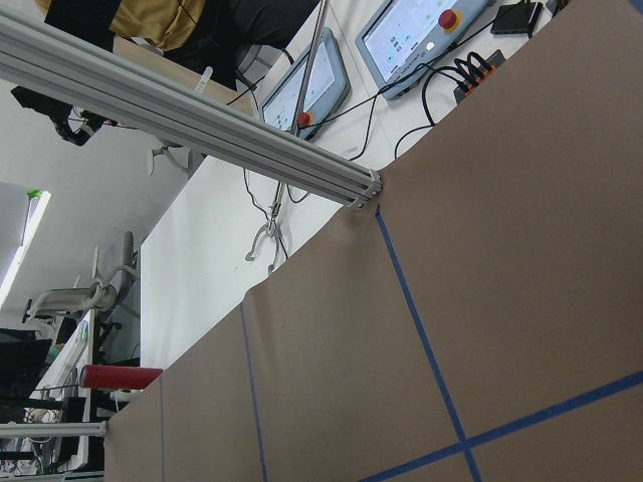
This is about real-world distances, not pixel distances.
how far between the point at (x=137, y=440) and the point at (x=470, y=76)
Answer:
1177 mm
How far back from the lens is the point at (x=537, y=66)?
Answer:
565 mm
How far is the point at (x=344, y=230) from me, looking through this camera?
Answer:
771 mm
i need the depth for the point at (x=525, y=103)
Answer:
565 mm
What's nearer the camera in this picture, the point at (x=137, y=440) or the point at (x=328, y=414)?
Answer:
the point at (x=328, y=414)
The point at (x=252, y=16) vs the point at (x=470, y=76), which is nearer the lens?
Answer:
the point at (x=470, y=76)
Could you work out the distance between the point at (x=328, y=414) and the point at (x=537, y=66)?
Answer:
559 mm
